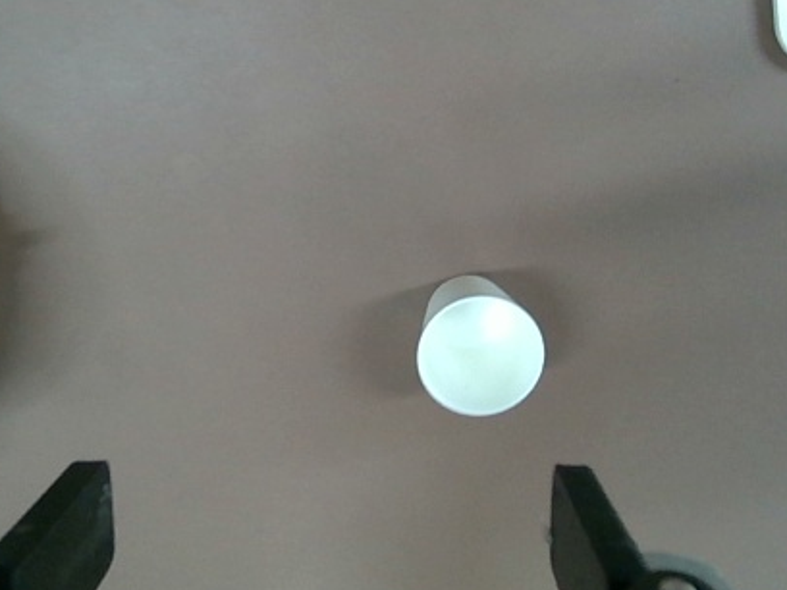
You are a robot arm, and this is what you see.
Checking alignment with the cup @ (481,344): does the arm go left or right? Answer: Right
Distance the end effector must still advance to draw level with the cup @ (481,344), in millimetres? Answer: 285 mm
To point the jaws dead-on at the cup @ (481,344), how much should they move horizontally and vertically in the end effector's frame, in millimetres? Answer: Right by 72 mm and down by 36 mm
